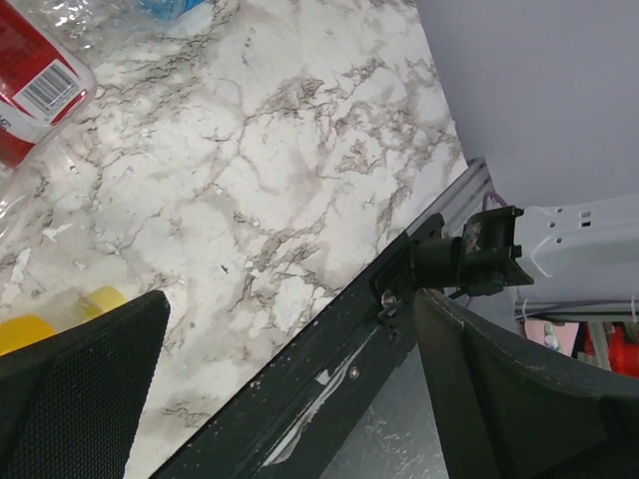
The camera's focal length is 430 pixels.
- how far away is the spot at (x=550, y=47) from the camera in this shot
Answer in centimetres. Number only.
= 63.3
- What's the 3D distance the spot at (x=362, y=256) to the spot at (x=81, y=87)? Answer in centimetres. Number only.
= 33.8
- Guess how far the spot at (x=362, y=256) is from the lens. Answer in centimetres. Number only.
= 49.6
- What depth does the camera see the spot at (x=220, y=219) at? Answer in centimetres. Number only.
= 36.1
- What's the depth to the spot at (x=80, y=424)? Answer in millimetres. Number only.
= 91
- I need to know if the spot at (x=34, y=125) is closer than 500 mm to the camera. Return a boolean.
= true
